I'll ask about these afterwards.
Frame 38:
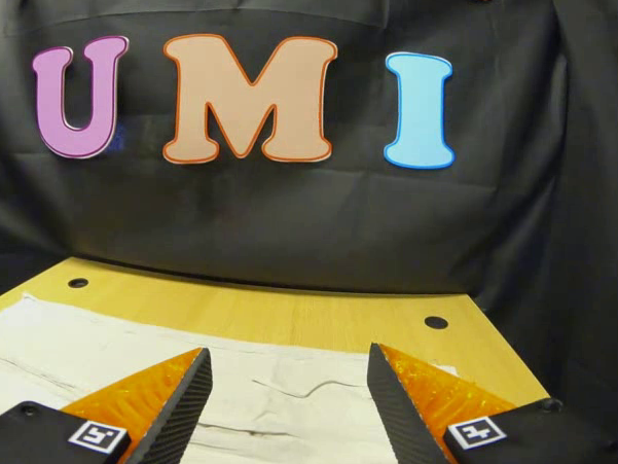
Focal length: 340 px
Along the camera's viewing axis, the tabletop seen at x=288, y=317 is 65.0 centimetres out.
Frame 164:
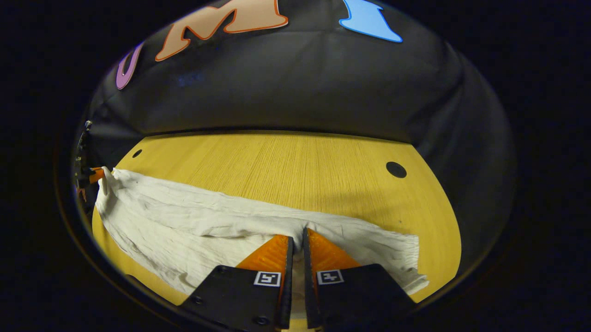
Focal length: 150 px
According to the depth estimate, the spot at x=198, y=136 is 35.6 centimetres from the camera.
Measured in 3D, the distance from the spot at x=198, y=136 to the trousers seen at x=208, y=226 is 32.8 centimetres.
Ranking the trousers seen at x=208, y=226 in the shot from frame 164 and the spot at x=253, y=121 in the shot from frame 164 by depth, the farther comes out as the spot at x=253, y=121 in the shot from frame 164.
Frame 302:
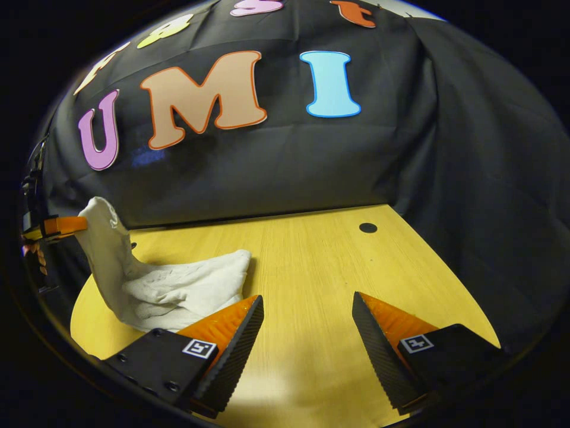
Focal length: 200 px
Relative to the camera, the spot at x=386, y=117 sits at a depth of 43.9 centimetres.
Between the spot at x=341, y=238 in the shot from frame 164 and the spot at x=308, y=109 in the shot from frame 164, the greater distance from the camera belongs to the spot at x=308, y=109 in the shot from frame 164.
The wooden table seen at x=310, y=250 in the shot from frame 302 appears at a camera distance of 51.3 centimetres.
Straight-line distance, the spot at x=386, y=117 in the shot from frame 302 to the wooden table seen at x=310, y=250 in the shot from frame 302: 49.9 centimetres.
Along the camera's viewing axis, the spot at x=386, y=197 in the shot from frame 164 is 22.4 centimetres out.
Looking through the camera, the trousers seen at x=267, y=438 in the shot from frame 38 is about 32.7 centimetres away.
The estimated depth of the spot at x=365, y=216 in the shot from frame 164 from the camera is 19.8 centimetres.
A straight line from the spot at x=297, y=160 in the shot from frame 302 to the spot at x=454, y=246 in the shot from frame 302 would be 71.5 centimetres long.
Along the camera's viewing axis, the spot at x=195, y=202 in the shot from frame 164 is 19.0 centimetres out.
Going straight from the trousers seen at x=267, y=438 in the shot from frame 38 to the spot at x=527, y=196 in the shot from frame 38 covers 82.8 centimetres.
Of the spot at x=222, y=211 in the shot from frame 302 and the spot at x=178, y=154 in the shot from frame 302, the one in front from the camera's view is the spot at x=178, y=154 in the shot from frame 302.
